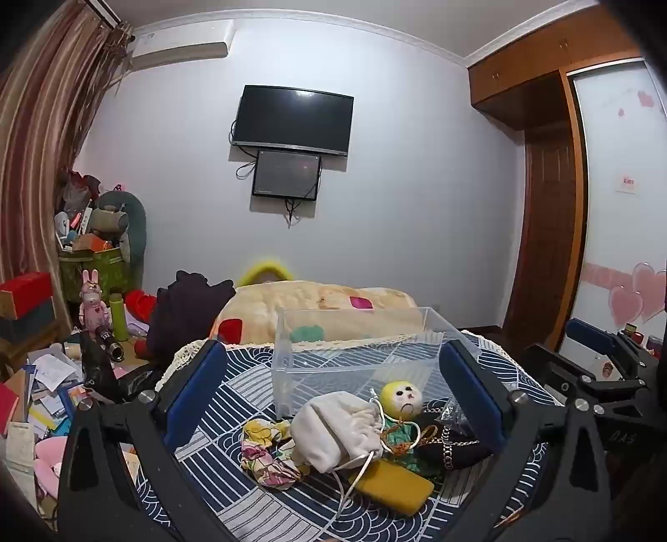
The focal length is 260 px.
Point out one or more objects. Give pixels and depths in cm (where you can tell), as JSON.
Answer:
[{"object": "white drawstring pouch", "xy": [336, 432], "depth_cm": 17.2}, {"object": "clear plastic box", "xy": [359, 350]}, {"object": "blue wave-patterned tabletop", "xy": [221, 445], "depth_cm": 20.4}]

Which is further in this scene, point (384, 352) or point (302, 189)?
point (302, 189)

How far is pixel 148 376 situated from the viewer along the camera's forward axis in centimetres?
50.4

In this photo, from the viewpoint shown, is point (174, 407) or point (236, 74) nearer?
point (174, 407)

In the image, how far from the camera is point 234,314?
0.717 metres

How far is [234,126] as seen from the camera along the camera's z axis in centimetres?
138.9

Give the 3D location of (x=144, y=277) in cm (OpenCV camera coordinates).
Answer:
(-134.4, 5.4, 144.8)

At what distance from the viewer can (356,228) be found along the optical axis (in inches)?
66.83

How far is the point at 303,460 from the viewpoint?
0.183 m

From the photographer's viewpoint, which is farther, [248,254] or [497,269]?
[497,269]

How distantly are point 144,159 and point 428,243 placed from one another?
216.5 cm

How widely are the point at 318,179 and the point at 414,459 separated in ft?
5.019

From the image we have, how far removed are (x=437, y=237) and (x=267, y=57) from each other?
1.861 meters

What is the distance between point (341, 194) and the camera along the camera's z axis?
163.1 cm

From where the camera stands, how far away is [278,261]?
163.9 centimetres

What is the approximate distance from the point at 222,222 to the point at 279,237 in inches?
15.36

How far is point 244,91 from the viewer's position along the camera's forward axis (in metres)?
1.292

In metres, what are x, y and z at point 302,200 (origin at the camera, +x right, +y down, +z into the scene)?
(-0.205, -0.439, 1.584)
